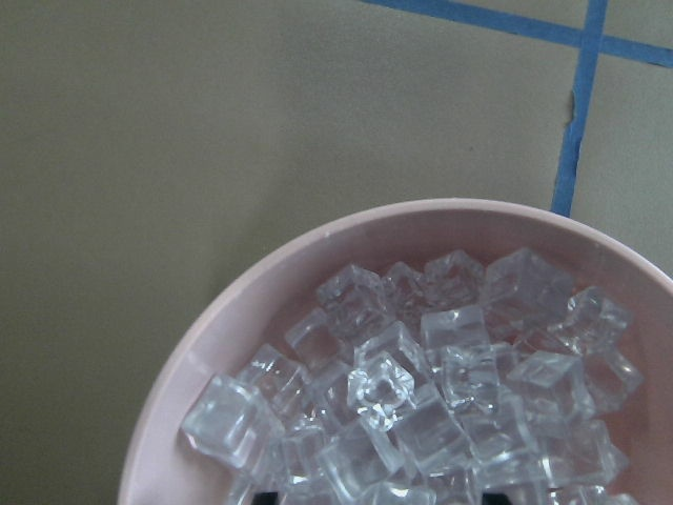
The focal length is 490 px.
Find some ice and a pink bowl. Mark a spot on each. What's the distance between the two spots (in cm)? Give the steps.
Ice: at (380, 386), depth ≈ 17.9 cm
Pink bowl: at (269, 297), depth ≈ 17.0 cm
Gap across the image ≈ 5.2 cm
Depth gap = 17.9 - 17.0 = 0.9 cm
Total distance = √(gap across the image² + depth gap²) = √(5.2² + 0.9²) = 5.3 cm
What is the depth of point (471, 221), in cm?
15.7
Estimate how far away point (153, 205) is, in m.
0.243
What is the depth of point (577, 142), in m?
0.249
